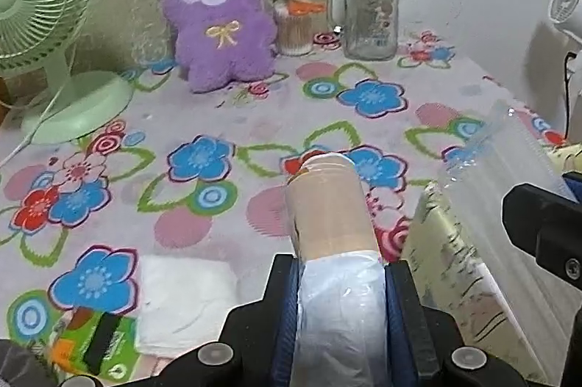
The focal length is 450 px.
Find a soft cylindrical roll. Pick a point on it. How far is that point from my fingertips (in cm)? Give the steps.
Where the fingertips would meet: pixel (335, 271), depth ≈ 13.1 cm
Soft cylindrical roll: pixel (331, 209), depth ≈ 12.5 cm
Forward = object depth - fingertip depth = 12.5 - 13.1 = -0.6 cm
Right of the fingertips ≈ -0.1 cm
Down from the fingertips ≈ -1.9 cm
Distance = √(forward² + right² + down²) = √((-0.6)² + (-0.1)² + (-1.9)²) = 2.0 cm
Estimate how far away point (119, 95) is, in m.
0.564
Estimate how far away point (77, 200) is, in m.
0.411
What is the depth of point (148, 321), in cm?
25.2
